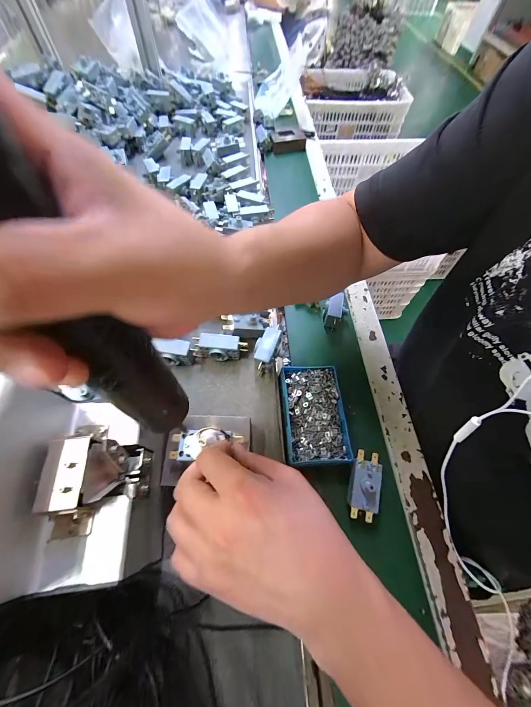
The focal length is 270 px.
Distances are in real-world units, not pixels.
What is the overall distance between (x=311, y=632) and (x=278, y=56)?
186.3cm

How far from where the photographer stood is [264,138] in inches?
24.09

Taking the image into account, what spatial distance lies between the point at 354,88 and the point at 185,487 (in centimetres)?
173.8

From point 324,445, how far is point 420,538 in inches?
5.03

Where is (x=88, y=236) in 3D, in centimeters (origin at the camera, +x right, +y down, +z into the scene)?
(-4.8, -3.1, 7.2)

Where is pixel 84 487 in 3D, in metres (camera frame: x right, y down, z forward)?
(-0.119, 0.088, 0.177)

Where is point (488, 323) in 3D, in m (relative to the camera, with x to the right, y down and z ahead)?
(0.185, -0.025, 0.224)

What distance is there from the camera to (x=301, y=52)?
1264 millimetres

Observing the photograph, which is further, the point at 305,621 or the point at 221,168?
the point at 221,168

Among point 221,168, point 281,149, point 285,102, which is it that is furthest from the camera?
point 285,102

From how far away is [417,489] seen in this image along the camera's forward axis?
295 millimetres

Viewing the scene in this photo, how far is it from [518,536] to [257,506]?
23.4 cm

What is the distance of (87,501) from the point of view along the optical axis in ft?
0.578

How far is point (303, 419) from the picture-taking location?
325 millimetres

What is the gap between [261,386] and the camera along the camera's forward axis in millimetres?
319

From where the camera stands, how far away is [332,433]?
318mm

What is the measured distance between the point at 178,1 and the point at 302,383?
1.667 metres

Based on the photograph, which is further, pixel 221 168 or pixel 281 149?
pixel 281 149

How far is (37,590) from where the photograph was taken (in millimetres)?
167

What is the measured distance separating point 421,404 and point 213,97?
734 millimetres

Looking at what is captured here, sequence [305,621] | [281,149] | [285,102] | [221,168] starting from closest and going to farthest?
[305,621] → [221,168] → [281,149] → [285,102]

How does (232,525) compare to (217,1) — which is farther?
(217,1)

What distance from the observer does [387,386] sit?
354 mm
